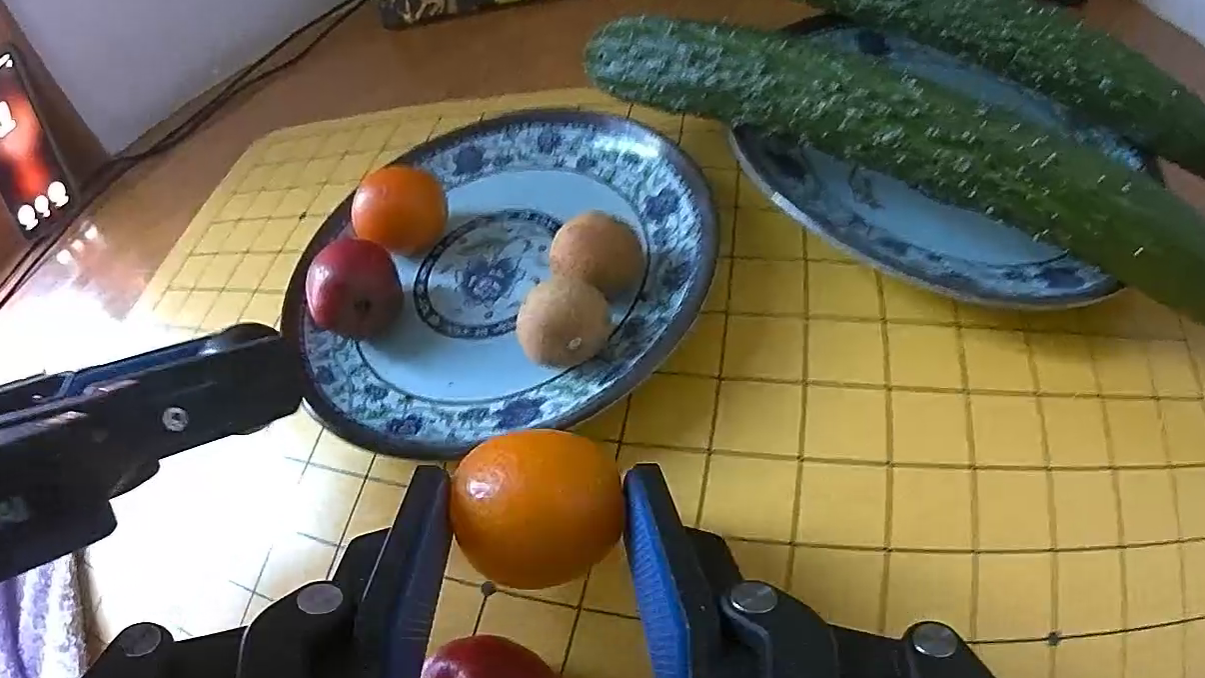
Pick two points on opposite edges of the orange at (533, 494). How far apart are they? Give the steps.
Real size ~ 3.1 cm
Opposite edges: (521, 431), (552, 586)
Apparent size = sqrt((552 - 521)**2 + (586 - 431)**2) = 158 px
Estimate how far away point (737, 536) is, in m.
0.14
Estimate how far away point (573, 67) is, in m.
0.29
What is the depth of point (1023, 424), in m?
0.13
